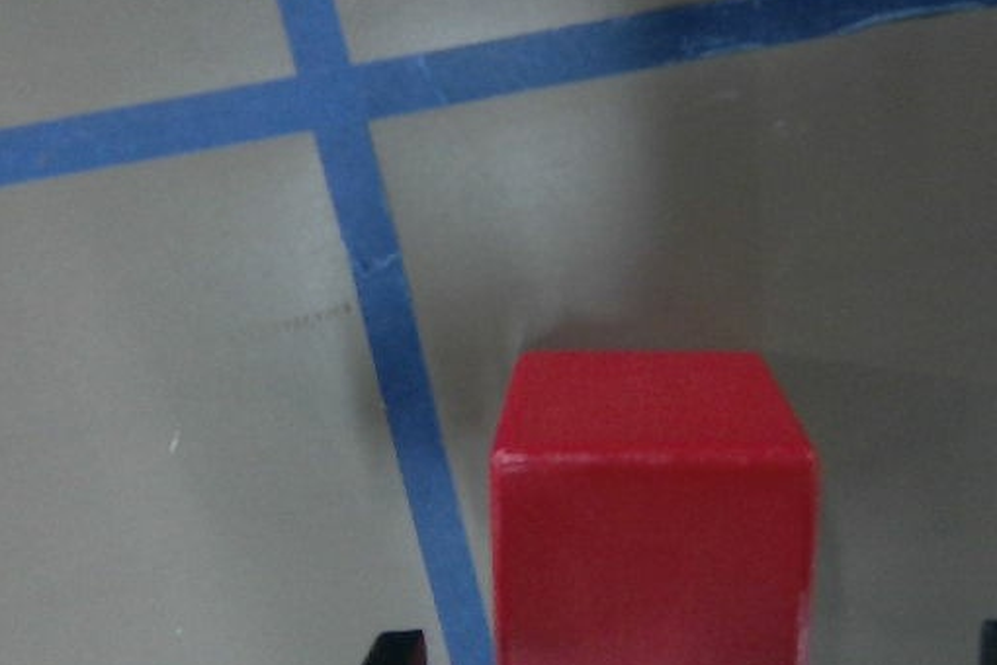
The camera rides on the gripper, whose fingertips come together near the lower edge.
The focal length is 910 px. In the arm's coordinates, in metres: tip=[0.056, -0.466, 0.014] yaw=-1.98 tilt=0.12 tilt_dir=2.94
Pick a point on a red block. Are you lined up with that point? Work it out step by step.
Red block: at (653, 474)
Spot straight below the gripper: (697, 645)
Gap right in the picture ≈ -0.008 m
Gap up in the picture ≈ 0.038 m
Picture right, in the arm's axes = (cos(yaw), sin(yaw)) = (cos(-1.98), sin(-1.98)) = (-0.398, -0.917)
Picture up, in the arm's axes = (-sin(yaw), cos(yaw)) = (0.917, -0.398)
Move = gap right × picture right + gap up × picture up = -0.008 × (-0.398, -0.917) + 0.038 × (0.917, -0.398) = (0.038, -0.008) m
Goal = tip + move = (0.056, -0.466) + (0.038, -0.008) = (0.094, -0.474) m
Distance to move = √(0.038² + (-0.008)²) = 0.039 m
Lined up (within 0.02 m)? 0.039 ≥ 0.02, so no
